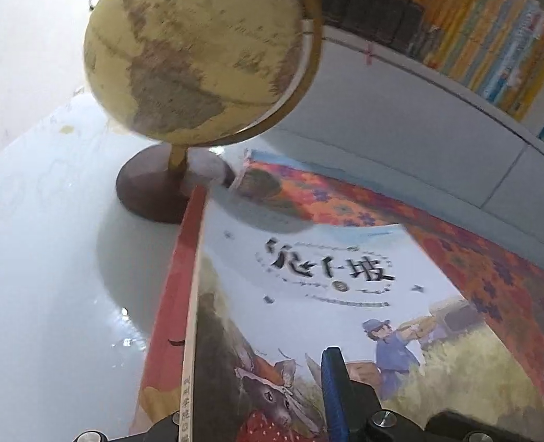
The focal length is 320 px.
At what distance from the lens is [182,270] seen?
0.177 meters

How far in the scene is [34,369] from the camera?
168 millimetres

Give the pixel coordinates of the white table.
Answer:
[0,265]

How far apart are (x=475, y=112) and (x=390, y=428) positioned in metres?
0.526

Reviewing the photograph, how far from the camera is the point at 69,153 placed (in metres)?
0.354

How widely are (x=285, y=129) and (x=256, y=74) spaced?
12.16 inches

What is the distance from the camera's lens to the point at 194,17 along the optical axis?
167mm

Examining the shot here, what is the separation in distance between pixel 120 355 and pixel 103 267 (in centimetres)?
8.5

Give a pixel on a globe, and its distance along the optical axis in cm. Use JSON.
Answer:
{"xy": [194, 41], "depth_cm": 17.5}

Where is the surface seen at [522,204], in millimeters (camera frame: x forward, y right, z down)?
(506, 499, -56)

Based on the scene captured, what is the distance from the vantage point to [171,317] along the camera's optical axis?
0.154m

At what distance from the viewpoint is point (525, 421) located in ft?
0.275

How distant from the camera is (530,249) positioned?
49.1 cm

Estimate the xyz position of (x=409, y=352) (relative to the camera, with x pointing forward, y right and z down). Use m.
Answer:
(0.140, 0.069, 0.063)

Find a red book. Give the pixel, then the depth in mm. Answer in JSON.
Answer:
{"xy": [167, 323], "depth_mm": 152}

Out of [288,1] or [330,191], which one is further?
[330,191]

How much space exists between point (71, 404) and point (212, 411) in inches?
6.30

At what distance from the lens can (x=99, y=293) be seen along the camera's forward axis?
0.755 feet

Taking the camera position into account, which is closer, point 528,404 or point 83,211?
point 528,404

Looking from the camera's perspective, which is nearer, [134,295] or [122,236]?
[134,295]
